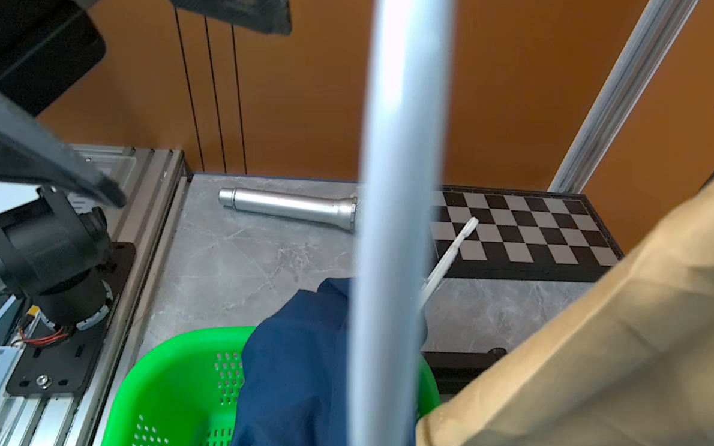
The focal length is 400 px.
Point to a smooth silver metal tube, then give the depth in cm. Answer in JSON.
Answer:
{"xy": [288, 207], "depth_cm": 61.0}

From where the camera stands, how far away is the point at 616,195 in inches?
27.26

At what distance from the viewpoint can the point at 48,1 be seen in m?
0.165

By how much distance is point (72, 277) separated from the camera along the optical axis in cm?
41.0

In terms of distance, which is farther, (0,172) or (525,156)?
(525,156)

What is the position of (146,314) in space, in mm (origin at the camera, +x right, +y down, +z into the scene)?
(-254, 105, 488)

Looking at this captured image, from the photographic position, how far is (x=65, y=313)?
16.93 inches

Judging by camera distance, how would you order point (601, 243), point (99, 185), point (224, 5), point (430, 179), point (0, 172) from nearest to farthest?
1. point (430, 179)
2. point (99, 185)
3. point (0, 172)
4. point (224, 5)
5. point (601, 243)

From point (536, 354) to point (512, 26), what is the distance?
61.2cm

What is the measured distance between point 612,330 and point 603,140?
73.9 cm

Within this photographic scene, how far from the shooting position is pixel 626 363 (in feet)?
0.344

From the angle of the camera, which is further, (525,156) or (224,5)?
(525,156)

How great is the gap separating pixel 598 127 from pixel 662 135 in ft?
0.358

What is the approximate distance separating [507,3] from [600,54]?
0.603ft

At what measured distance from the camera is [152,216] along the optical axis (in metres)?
0.598

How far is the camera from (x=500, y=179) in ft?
2.598

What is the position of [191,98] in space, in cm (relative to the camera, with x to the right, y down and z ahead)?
(-25.5, -17.7, 65.2)

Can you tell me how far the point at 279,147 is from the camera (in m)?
0.712
